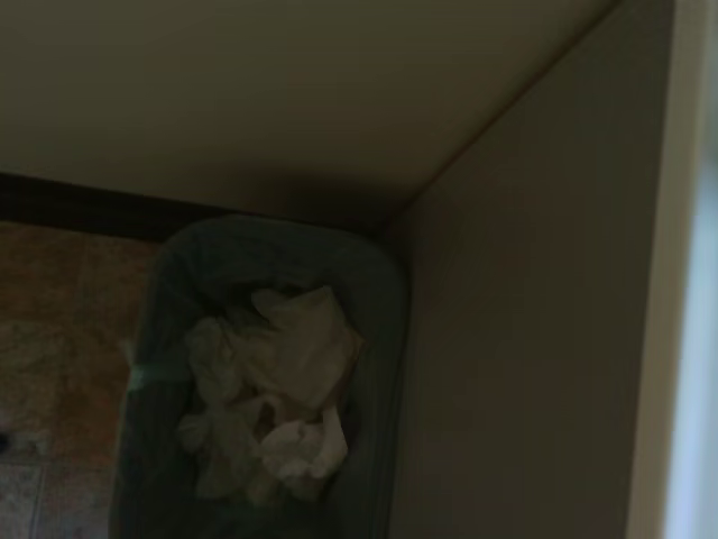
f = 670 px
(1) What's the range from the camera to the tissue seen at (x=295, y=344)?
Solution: about 0.902m
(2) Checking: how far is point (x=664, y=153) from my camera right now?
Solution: about 0.293m
